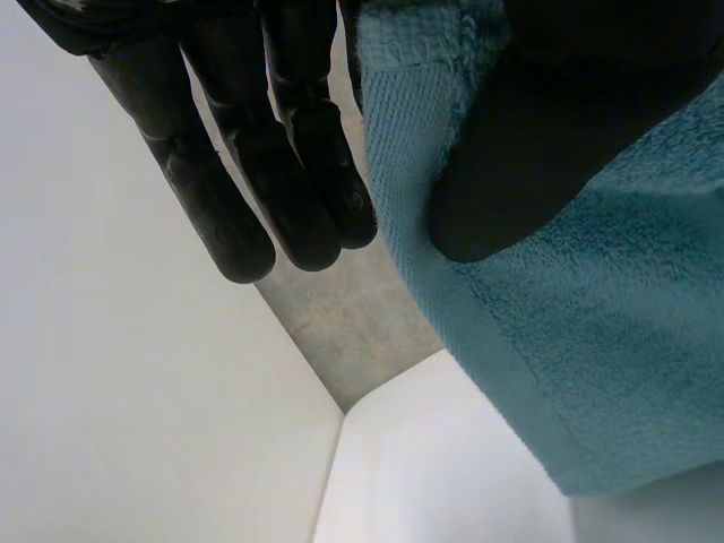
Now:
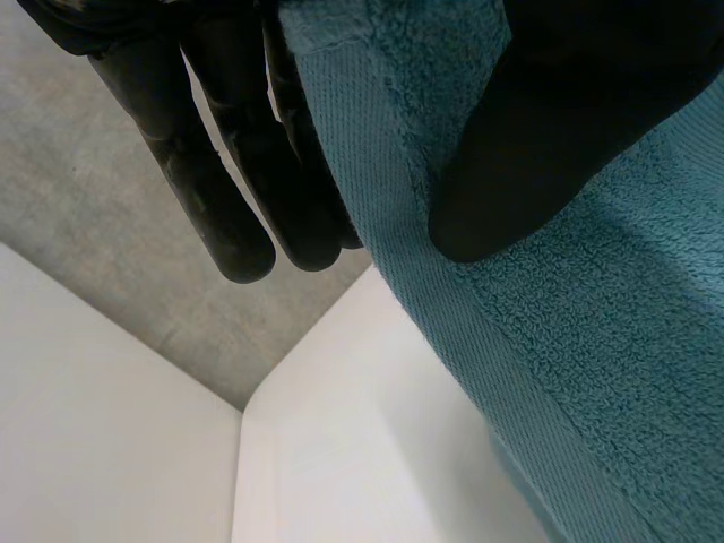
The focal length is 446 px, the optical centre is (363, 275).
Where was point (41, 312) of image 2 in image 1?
[219, 277]
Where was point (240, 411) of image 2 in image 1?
[343, 413]
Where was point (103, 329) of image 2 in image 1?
[257, 305]
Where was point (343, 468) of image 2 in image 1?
[442, 489]
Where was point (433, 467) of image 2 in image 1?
[539, 513]
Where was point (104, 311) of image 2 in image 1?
[260, 290]
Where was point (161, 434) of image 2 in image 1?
[281, 407]
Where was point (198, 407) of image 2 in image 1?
[312, 396]
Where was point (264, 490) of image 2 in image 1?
[357, 486]
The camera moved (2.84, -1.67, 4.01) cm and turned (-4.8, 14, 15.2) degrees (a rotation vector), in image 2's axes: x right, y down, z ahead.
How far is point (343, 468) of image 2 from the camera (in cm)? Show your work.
Same point in image 1: (442, 489)
Lens distortion: small
With the camera's turn undone = (442, 489) rotated by (4.8, -14, -15.2) degrees = (378, 428)
Parallax in y = 428 − 468 = -40 px
Pixels from centre = 428 − 275 = 153 px
Depth = (focal length × move down − pixels from centre × move ahead) / parallax = (446 × (-1.67) − 153 × 4.01) / (-40) = (-744.82 − 613.53) / (-40) = -1358.35 / (-40) = 34.0 cm
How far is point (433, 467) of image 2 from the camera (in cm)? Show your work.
Same point in image 1: (539, 513)
Lens distortion: small
With the camera's turn undone = (539, 513) rotated by (4.8, -14, -15.2) degrees = (464, 417)
Parallax in y = 417 − 467 = -50 px
Pixels from centre = 417 − 275 = 142 px
Depth = (focal length × move down − pixels from centre × move ahead) / parallax = (446 × (-1.67) − 142 × 4.01) / (-50) = (-744.82 − 569.42) / (-50) = -1314.24 / (-50) = 26.3 cm
